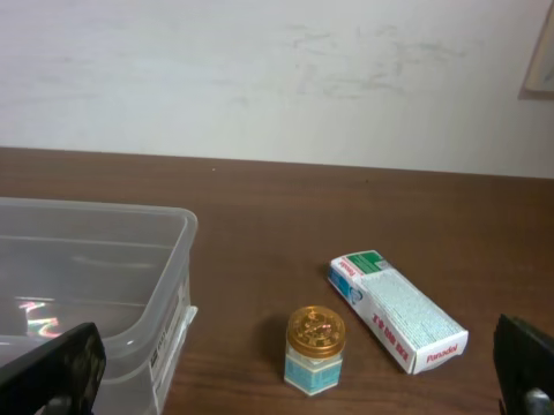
the gold-lidded Tiger Balm jar @ [315, 332] from gripper fingertips	163 mm
